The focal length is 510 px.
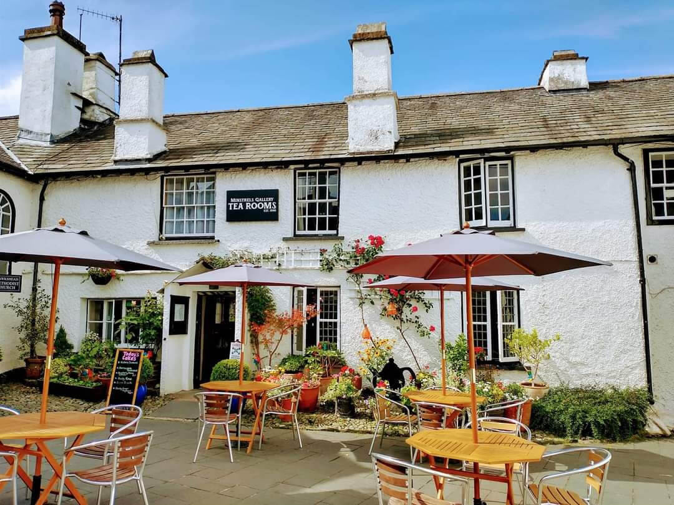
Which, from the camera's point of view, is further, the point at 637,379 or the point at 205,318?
the point at 205,318

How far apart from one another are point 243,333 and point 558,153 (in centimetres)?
738

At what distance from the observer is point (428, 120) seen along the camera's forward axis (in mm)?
13125

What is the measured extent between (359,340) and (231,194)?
4554 mm

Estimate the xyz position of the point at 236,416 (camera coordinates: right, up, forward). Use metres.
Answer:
(-1.43, -2.35, 7.30)

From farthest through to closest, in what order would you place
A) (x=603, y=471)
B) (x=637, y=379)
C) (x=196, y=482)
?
1. (x=637, y=379)
2. (x=196, y=482)
3. (x=603, y=471)

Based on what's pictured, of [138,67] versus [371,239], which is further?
[138,67]

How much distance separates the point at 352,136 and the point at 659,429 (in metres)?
8.40

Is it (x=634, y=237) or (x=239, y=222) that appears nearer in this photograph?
(x=634, y=237)

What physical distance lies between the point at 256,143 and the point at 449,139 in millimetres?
4821

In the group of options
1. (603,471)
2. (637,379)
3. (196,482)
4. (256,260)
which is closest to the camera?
(603,471)

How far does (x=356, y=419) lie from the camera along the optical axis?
9.31m

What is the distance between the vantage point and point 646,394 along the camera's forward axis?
941 cm

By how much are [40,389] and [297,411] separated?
19.5ft

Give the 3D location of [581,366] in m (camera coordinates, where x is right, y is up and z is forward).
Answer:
(4.76, -2.22, 9.94)

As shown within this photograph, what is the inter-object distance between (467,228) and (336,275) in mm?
6273

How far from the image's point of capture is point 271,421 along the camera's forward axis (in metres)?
9.13

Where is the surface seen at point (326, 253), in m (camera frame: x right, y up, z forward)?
(-0.24, -0.02, 11.39)

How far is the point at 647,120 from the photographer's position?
35.3ft

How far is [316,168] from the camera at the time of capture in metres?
11.9

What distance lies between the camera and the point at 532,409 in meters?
9.02

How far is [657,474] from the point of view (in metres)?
6.52

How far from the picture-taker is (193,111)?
54.2 feet
